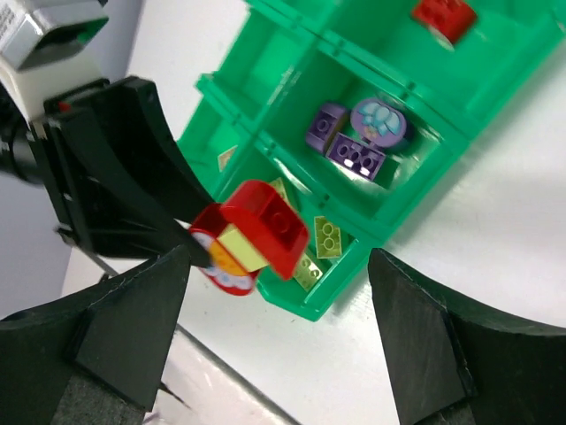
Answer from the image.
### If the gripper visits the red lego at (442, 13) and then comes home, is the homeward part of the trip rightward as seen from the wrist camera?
No.

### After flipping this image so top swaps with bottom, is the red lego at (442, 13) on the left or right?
Right.

